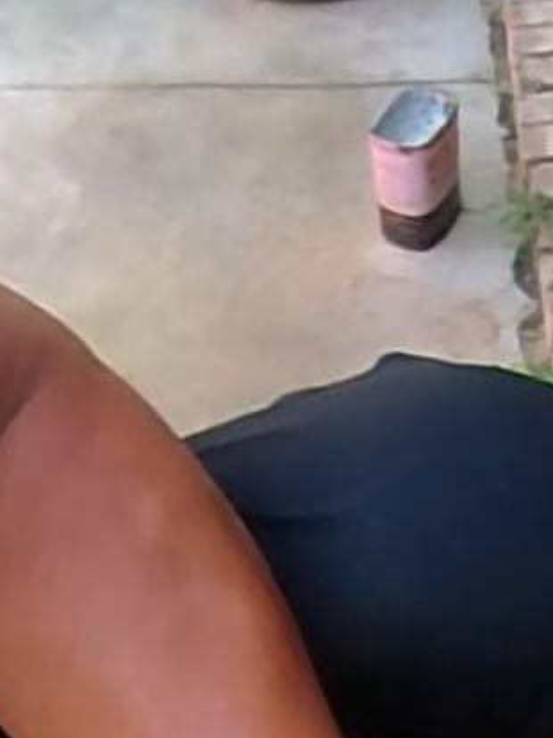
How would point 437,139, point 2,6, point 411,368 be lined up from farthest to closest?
point 2,6, point 437,139, point 411,368

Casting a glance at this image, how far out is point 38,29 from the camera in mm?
1492

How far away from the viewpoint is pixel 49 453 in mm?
348

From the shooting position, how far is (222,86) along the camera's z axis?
1353mm

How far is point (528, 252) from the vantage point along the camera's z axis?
1118 mm

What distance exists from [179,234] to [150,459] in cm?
89.2

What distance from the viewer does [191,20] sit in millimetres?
1501

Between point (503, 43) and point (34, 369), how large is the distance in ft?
3.594

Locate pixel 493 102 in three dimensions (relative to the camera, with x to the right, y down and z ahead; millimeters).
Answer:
(236, -291, 1297)

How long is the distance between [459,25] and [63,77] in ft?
1.542

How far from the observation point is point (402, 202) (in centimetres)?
113.4

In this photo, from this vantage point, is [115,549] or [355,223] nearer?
[115,549]

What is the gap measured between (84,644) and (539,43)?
3.684 feet

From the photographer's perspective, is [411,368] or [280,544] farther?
[411,368]

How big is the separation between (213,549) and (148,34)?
120.8 centimetres

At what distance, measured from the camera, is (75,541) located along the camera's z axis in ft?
1.102

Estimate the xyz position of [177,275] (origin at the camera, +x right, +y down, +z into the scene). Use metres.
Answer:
(-0.097, -0.093, 1.211)

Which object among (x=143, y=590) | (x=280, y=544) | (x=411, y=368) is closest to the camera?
(x=143, y=590)

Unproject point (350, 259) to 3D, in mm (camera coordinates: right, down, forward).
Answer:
(70, -104, 1149)

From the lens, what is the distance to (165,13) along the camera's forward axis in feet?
4.975

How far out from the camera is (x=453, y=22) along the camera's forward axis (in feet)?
4.620

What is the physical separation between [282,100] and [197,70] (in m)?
0.121
